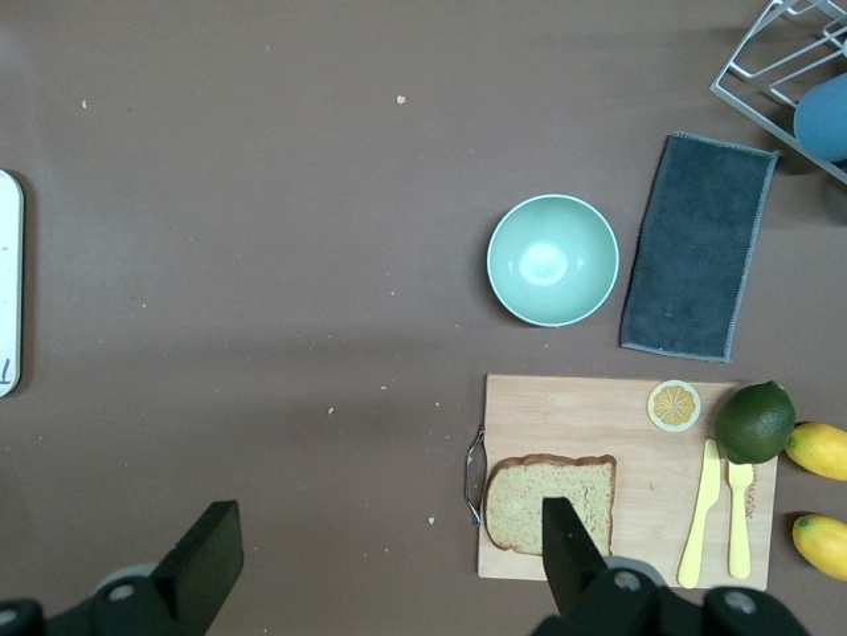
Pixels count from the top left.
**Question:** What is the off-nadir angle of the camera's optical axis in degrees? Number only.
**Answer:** 5

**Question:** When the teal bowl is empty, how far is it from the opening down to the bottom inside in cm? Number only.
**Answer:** 4

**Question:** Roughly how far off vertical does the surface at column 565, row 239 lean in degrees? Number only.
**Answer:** 66

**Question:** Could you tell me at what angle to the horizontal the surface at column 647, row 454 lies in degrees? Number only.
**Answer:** 1

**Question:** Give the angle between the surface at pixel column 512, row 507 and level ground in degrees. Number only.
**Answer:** 1

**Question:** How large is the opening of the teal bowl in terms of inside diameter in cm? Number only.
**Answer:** 12

